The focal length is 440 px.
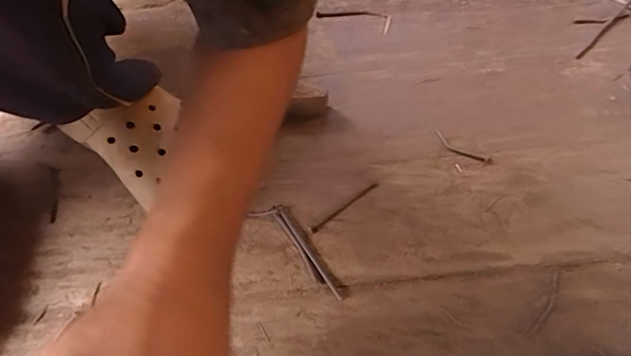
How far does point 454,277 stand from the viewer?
1.441 ft

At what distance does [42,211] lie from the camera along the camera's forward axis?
1.555ft

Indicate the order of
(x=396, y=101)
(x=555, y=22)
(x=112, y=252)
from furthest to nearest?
(x=555, y=22) → (x=396, y=101) → (x=112, y=252)

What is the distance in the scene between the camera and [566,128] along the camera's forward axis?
514 millimetres

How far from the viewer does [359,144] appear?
514 mm

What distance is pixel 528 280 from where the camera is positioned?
438 mm

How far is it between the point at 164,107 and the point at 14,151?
0.215 metres

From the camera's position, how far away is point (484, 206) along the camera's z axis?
470mm

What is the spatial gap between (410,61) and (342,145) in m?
0.143

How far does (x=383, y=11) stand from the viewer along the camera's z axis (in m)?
0.587

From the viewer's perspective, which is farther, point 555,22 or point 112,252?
point 555,22

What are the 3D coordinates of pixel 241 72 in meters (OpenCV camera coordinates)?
(-0.038, -0.055, 0.225)

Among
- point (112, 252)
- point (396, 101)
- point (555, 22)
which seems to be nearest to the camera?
point (112, 252)

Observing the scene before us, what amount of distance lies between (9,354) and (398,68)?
517 mm

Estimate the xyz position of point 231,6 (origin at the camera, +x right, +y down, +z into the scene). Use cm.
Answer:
(-4.3, -8.8, 22.1)

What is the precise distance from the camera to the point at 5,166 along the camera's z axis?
0.501m

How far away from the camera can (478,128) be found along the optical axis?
51.6 cm

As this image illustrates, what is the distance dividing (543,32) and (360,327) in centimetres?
44.7

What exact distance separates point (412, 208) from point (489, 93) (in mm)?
189

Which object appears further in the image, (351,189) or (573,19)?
(573,19)

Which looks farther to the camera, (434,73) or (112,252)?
(434,73)

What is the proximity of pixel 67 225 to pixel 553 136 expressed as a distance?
557 millimetres

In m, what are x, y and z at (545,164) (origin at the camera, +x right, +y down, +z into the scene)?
(0.257, -0.015, 0.496)
